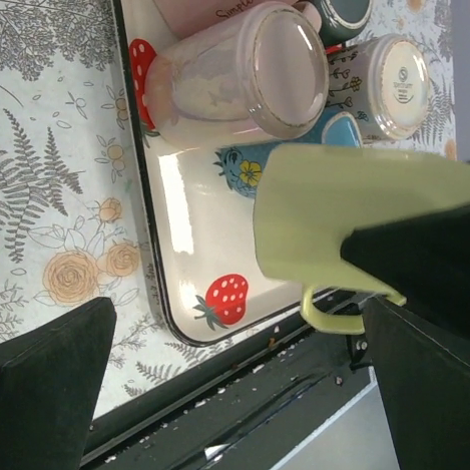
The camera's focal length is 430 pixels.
Sliding the pink mug at (181, 22) away from the dark mug at (344, 30)? Push it left or right, as the camera sees it?
[A] left [B] right
Answer: [A] left
Tracing a straight line with your finger from the pink mug at (181, 22) toward the dark mug at (344, 30), do you move left or right?
[A] right [B] left
Answer: [A] right
